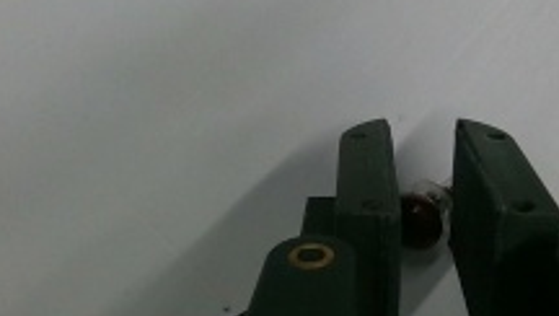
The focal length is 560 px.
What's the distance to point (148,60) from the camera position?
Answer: 13 cm.
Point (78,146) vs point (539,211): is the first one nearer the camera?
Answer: No.
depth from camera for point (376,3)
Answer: 13 cm.
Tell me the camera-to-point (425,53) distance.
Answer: 13 cm.
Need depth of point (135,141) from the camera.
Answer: 13 cm.
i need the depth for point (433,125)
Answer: 12 cm.
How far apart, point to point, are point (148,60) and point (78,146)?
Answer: 2 cm.
